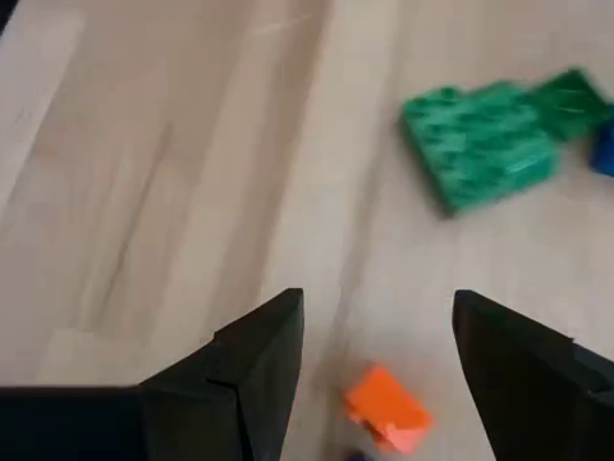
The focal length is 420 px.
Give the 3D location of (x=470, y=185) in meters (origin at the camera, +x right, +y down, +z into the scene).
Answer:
(0.080, -0.022, 0.195)

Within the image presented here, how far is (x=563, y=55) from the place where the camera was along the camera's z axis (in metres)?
0.229

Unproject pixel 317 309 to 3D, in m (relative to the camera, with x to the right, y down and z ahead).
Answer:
(0.006, 0.038, 0.201)

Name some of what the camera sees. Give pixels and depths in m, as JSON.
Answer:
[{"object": "green plate", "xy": [482, 128], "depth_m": 0.199}, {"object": "small orange block", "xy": [385, 407], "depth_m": 0.161}]

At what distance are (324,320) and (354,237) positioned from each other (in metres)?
0.044

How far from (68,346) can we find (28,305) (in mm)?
29

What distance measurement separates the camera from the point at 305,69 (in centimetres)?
23.5

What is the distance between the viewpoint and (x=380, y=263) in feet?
0.673

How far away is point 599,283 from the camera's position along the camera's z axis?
19.6 cm

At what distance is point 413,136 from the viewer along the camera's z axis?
0.206 m

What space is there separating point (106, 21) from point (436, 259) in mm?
231

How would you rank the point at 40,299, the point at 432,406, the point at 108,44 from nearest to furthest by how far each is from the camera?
the point at 432,406
the point at 40,299
the point at 108,44

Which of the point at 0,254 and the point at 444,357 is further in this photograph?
the point at 0,254

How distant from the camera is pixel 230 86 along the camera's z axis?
9.25 inches

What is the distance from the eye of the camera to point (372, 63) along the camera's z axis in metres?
0.234

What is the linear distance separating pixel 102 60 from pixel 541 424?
10.51 inches

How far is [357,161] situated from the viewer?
0.220 metres

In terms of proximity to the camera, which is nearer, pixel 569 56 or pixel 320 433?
pixel 320 433
